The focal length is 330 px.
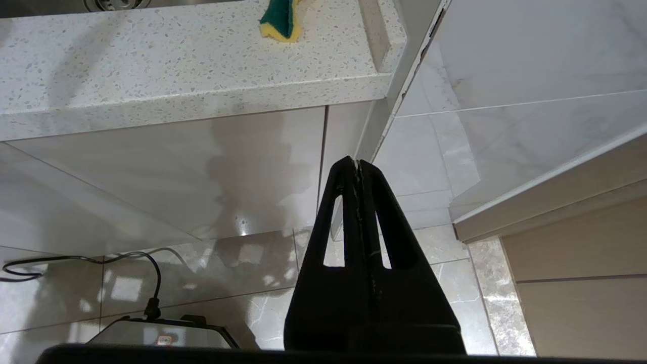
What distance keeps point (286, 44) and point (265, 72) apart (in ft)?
0.111

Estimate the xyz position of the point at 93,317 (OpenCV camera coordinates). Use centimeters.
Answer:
(-69.6, 40.0, 96.7)

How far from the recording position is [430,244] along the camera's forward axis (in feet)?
3.688

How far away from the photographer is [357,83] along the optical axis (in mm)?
291

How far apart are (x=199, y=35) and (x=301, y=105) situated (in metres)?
0.109

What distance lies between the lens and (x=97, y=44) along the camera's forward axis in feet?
0.919

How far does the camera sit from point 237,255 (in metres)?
1.056

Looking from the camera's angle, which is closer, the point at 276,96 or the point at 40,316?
the point at 276,96

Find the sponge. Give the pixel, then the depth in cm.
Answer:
[282,20], 27.5 cm

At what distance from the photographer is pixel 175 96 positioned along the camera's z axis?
0.269 m

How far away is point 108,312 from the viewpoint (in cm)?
97.2

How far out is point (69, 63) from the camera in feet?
0.896

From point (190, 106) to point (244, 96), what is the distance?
0.048 meters

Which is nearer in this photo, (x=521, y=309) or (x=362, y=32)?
(x=362, y=32)

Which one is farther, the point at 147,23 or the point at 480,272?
the point at 480,272

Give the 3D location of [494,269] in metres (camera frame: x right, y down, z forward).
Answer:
(0.581, 0.297, 1.119)

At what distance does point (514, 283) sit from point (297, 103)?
1157mm

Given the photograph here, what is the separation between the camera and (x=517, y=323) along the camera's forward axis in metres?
1.080
